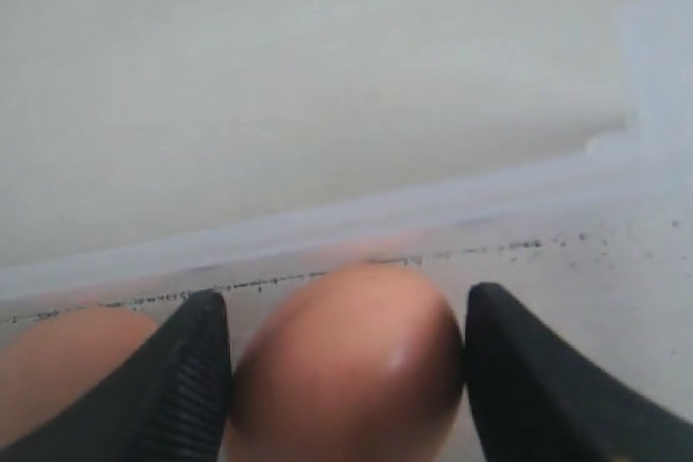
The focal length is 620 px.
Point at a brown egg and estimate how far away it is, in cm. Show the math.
Location: (349, 378)
Endpoints: (235, 376), (460, 376)
Size in pixels = 460 - 235 = 225 px
Actual size ~ 4.1 cm
Depth = focal length * actual size / size in pixels = 620 * 4.1 / 225 = 11.3 cm
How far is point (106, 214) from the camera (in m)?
0.194
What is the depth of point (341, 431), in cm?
10.3
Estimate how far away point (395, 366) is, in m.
0.106
